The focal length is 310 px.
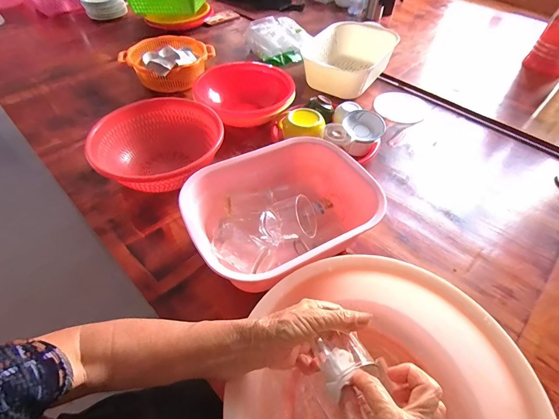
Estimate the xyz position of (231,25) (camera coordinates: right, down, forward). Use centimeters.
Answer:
(-19.6, -75.8, 125.8)

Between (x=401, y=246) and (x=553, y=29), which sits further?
(x=553, y=29)

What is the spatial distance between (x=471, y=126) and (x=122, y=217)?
0.888 metres

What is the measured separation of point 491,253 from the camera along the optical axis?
557 mm

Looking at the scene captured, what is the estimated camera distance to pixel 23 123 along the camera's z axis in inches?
30.18

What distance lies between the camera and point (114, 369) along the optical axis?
302 mm

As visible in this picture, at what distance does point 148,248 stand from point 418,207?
536mm

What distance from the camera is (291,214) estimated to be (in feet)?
1.630

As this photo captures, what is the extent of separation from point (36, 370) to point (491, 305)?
1.952 feet

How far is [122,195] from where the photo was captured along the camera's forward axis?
2.085 ft

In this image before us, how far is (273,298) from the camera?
0.388 meters

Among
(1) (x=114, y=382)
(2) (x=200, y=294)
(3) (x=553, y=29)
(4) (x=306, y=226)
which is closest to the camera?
(1) (x=114, y=382)

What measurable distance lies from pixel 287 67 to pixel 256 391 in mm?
943

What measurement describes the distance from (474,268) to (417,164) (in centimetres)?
28.3

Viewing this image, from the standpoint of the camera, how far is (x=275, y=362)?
1.054 ft

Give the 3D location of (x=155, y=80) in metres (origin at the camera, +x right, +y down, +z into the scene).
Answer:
(-0.347, -0.360, 0.856)

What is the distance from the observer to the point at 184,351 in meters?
0.308

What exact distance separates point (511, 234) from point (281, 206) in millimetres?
453

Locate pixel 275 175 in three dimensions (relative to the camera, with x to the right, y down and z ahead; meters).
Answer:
(-0.007, -0.066, 0.591)

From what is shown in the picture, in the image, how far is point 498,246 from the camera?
22.28 inches

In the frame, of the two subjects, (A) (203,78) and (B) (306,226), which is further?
(A) (203,78)

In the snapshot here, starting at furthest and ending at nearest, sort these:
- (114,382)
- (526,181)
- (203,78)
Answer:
(203,78), (526,181), (114,382)

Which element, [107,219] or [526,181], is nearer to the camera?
[107,219]
